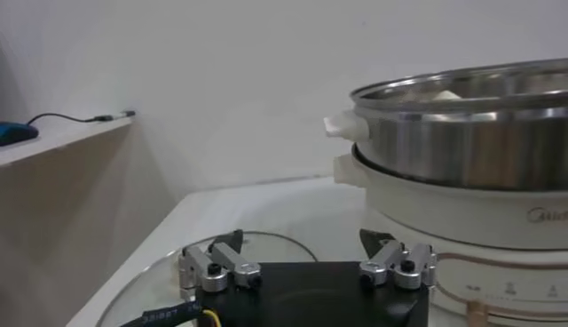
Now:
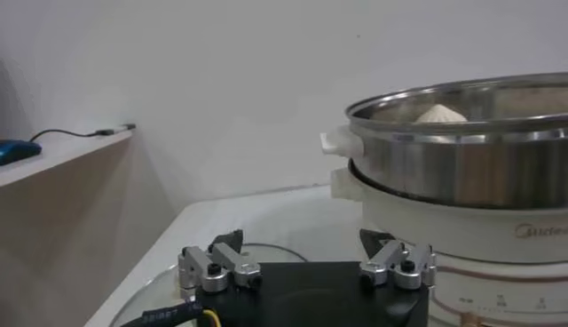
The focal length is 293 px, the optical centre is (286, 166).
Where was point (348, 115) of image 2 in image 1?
[353, 98]
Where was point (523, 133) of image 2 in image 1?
[536, 110]
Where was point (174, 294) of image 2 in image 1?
[172, 280]
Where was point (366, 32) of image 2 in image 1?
[371, 19]
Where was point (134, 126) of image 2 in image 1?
[133, 113]
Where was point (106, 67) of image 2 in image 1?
[105, 51]
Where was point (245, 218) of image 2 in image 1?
[245, 208]
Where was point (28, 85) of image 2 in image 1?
[27, 69]
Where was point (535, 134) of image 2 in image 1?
[550, 111]
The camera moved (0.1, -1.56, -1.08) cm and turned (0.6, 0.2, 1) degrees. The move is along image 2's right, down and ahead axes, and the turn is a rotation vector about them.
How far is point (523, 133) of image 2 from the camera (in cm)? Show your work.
In image 1: (536, 110)
Lens distortion: small
Corrected for the turn = (536, 110) rotated by (-0.6, -0.2, -1) degrees = (533, 109)
Shift in y = 109 − 133 = -24 px
Pixels from centre = 109 − 166 = -57 px
Depth = (focal length × move down − pixels from centre × move ahead) / shift = (293 × (-1.56) − (-57) × (-1.08)) / (-24) = (-457.08 − 61.56) / (-24) = -518.64 / (-24) = 21.6 cm
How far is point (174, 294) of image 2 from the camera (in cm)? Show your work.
In image 1: (172, 280)
Lens distortion: small
Corrected for the turn = (172, 280) rotated by (-0.6, -0.2, -1) degrees = (172, 286)
Shift in y = 286 − 294 = -8 px, too small to triangulate
Depth ≈ 42.6 cm
